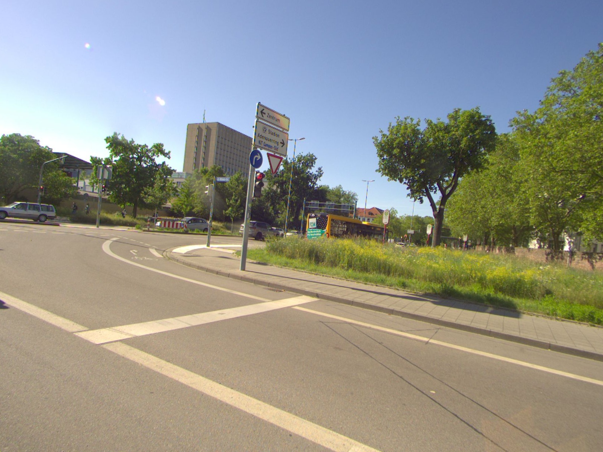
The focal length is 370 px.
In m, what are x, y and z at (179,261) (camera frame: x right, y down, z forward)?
(-4.41, 1.25, 13.19)

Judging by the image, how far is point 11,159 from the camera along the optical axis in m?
35.9

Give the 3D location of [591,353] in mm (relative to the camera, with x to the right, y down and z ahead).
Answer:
(5289, 2239, 6983)

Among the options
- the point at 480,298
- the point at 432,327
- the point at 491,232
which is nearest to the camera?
the point at 432,327

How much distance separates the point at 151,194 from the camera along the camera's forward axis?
45.0m

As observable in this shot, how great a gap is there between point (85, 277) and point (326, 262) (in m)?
8.81

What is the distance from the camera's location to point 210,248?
18.6m

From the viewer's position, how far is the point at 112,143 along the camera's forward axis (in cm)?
4975

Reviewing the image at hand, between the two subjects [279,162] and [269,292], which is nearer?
[269,292]

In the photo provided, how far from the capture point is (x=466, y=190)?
47937mm

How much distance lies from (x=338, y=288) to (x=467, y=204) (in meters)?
49.4

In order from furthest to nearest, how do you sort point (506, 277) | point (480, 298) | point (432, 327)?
1. point (506, 277)
2. point (480, 298)
3. point (432, 327)

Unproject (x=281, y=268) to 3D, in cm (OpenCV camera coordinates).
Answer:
(-75, 152, 1369)

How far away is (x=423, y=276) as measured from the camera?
1300 centimetres

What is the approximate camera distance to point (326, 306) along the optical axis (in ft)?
28.3

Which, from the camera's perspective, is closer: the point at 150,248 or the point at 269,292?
the point at 269,292

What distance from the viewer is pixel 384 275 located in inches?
528

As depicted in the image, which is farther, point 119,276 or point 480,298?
point 480,298

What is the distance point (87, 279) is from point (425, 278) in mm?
10205

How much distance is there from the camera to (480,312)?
9532 mm

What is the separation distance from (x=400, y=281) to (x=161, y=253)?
31.2 ft

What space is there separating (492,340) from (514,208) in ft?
122

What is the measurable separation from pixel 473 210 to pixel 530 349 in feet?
167
